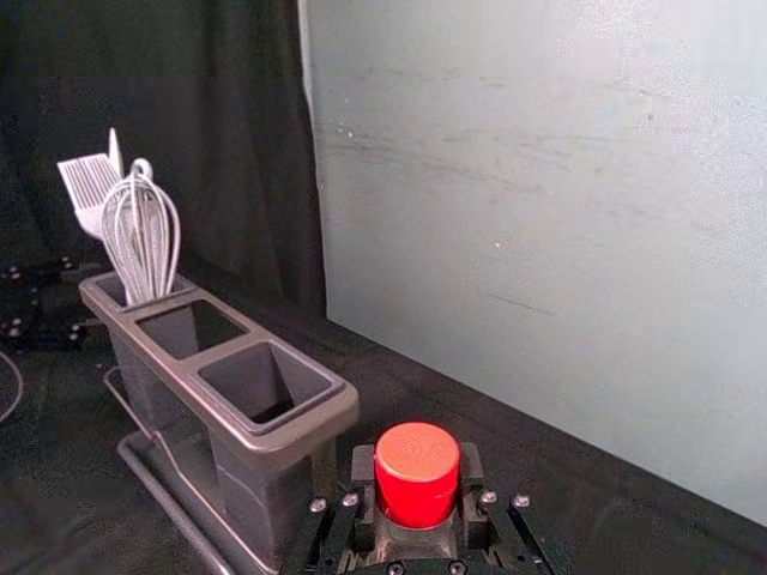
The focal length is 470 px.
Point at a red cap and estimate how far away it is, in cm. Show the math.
Pixel: (416, 454)
Opposite edges: (417, 423), (417, 527)
Apparent size = 527 - 423 = 104 px
Real size ~ 3.1 cm
Depth = focal length * real size / apparent size = 470 * 3.1 / 104 = 14.0 cm
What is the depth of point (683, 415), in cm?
65.1
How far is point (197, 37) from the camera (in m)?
0.79
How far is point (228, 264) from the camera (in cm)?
98.2
